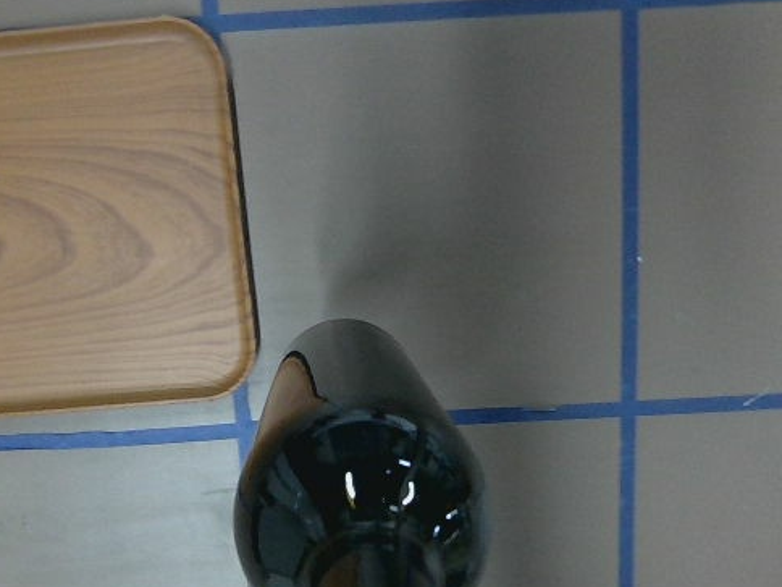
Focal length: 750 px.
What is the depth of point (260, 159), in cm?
44.6
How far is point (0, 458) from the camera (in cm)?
47.8
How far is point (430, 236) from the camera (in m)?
0.453
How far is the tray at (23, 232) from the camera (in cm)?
44.1
